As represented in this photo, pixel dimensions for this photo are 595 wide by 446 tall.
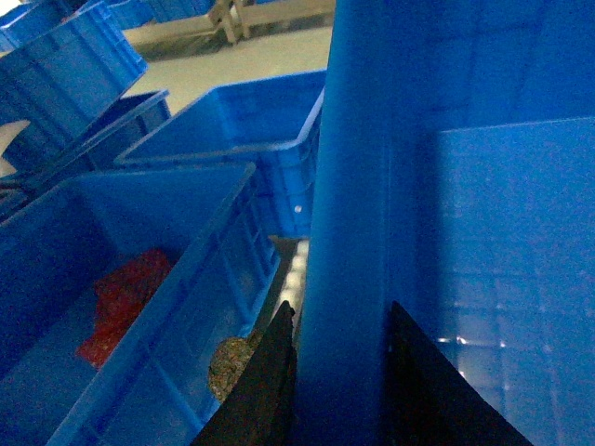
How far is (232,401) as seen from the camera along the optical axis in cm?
6.8

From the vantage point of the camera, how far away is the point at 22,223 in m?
0.508

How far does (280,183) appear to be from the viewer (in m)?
0.552

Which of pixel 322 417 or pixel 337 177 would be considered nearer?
pixel 322 417

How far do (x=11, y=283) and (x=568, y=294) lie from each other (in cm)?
60.0

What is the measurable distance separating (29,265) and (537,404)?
59.2cm

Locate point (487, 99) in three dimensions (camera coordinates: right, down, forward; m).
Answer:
(0.123, -0.089, 0.252)

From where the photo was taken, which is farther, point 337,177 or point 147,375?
point 147,375

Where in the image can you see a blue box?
(140,307)

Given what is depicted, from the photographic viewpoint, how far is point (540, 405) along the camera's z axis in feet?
0.632

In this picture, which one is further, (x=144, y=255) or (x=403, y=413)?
(x=144, y=255)

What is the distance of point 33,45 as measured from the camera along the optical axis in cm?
66.2

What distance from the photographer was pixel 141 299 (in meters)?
0.514

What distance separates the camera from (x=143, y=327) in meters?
0.283

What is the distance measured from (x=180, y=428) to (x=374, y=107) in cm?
33.7

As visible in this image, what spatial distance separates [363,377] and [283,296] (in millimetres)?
460

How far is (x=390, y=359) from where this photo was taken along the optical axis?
0.249 feet

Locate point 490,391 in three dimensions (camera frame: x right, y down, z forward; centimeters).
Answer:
(9.9, 8.7, 20.0)
